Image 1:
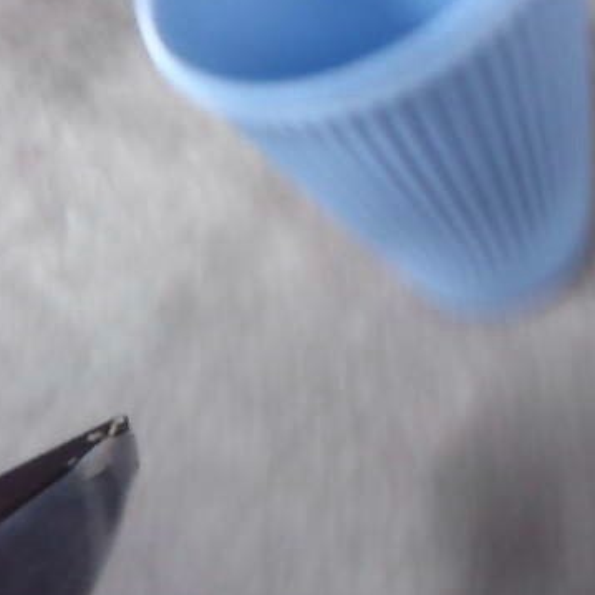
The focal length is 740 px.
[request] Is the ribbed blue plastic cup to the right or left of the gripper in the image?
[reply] right
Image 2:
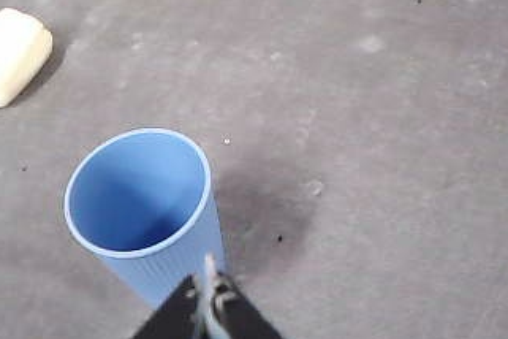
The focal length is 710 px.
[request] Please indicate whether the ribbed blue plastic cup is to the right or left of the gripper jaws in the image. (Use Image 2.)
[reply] left
